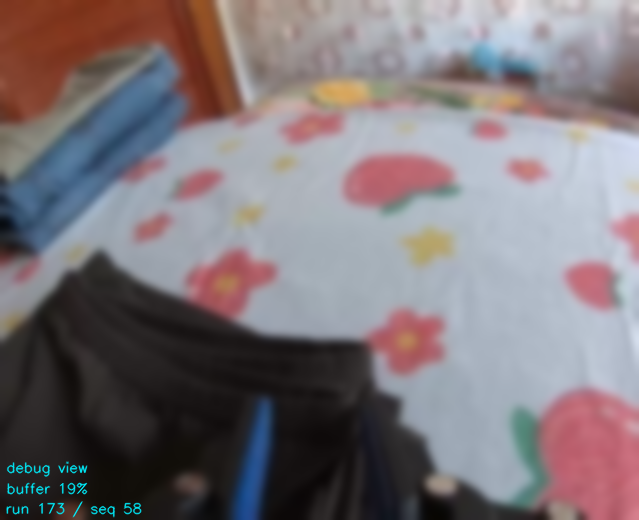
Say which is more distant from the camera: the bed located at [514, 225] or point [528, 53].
point [528, 53]
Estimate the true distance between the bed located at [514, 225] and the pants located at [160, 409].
about 20.2 centimeters
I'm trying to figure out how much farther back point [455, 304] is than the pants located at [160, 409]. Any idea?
about 4.0 centimeters
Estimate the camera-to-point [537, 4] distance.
about 151.4 centimeters
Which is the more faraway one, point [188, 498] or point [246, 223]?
point [246, 223]
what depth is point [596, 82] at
about 160.7 centimeters
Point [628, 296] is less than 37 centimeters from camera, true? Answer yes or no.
yes
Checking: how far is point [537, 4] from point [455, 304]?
about 206.5 centimeters
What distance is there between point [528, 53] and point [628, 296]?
about 204.3 centimeters
